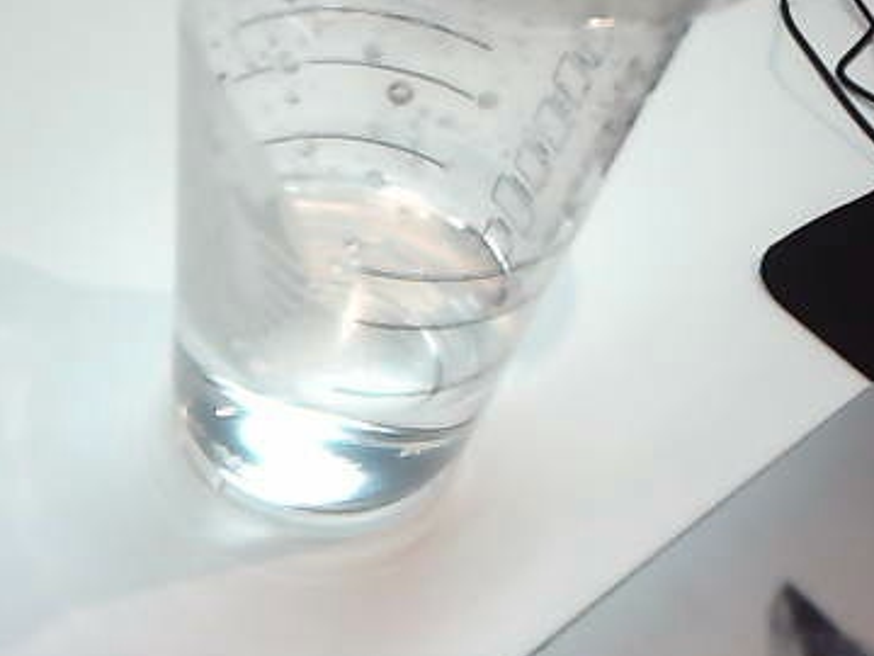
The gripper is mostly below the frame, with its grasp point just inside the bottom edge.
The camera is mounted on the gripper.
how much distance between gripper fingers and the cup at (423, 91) 7.3 centimeters
